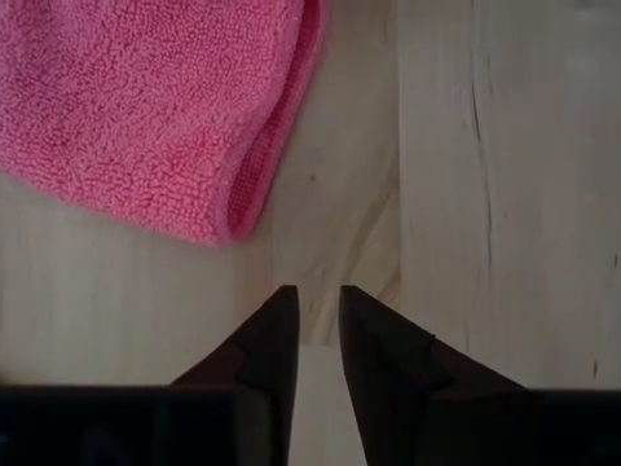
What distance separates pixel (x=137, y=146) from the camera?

It's 143 mm away.

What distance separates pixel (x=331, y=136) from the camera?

It's 154 mm away.

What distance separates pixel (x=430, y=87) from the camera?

It's 150 mm away.

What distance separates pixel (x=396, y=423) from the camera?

It's 69 mm away.

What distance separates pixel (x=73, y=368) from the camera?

It's 165 mm away.

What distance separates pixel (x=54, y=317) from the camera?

It's 167 mm away.

